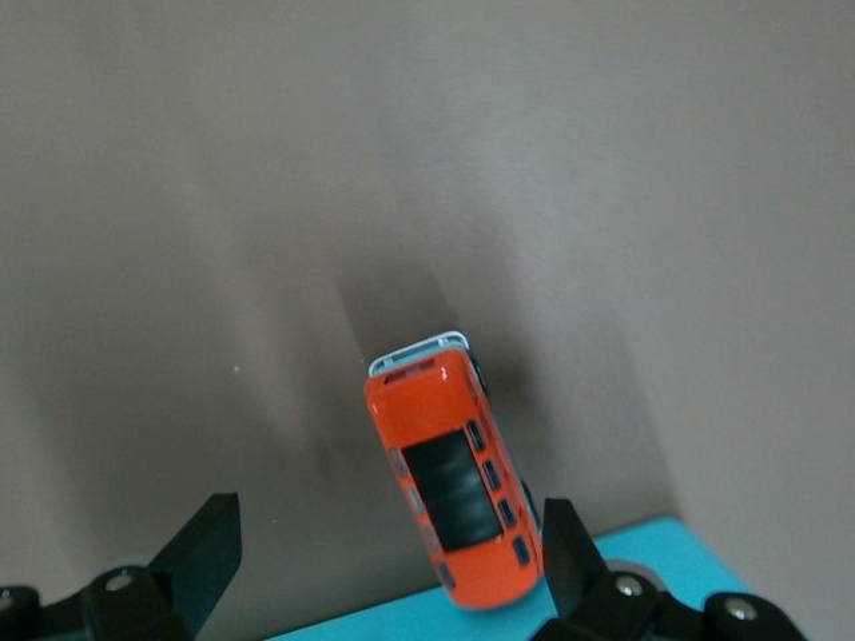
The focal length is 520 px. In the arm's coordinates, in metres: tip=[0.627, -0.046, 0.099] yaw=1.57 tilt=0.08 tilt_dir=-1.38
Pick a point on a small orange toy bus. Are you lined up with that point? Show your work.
Small orange toy bus: pixel (425, 393)
Spot straight below the gripper: (412, 454)
Gap right in the picture ≈ 0.006 m
Gap up in the picture ≈ 0.026 m
Picture right, in the arm's axes = (cos(yaw), sin(yaw)) = (cos(1.57), sin(1.57)) = (0.001, 1.000)
Picture up, in the arm's axes = (-sin(yaw), cos(yaw)) = (-1.000, 0.001)
Move = gap right × picture right + gap up × picture up = 0.006 × (0.001, 1.000) + 0.026 × (-1.000, 0.001) = (-0.026, 0.006) m
Goal = tip + move = (0.627, -0.046) + (-0.026, 0.006) = (0.601, -0.040) m
Distance to move = √((-0.026)² + 0.006²) = 0.027 m
Lined up (within 0.02 m)? 0.027 ≥ 0.02, so no
